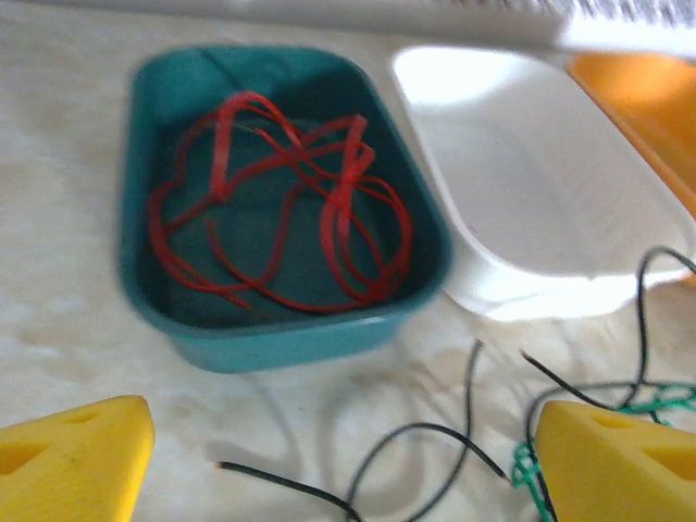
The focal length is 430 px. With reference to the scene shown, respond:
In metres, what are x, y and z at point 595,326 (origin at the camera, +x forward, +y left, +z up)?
(0.286, -0.171, -0.042)

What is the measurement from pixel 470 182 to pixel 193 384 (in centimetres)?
26.2

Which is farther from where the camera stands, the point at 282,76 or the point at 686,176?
the point at 686,176

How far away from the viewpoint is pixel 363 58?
0.467 m

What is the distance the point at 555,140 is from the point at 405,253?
213mm

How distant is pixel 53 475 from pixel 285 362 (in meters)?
0.158

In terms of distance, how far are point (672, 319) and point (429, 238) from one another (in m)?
0.202

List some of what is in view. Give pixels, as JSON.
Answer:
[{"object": "green strand", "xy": [525, 468]}, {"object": "red cables", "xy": [283, 207]}]

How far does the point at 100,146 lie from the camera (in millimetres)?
328

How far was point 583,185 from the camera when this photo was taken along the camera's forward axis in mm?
338

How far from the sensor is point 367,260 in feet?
0.946

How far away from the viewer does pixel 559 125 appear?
36.1 cm

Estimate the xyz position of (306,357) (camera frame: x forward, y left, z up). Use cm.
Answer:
(22.1, 1.8, -4.8)

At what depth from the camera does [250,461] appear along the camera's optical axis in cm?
20.7

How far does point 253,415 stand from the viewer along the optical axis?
221 millimetres

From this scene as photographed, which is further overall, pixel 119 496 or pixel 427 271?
pixel 427 271

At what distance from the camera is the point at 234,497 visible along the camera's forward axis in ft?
0.646

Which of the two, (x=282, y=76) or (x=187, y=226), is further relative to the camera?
(x=282, y=76)
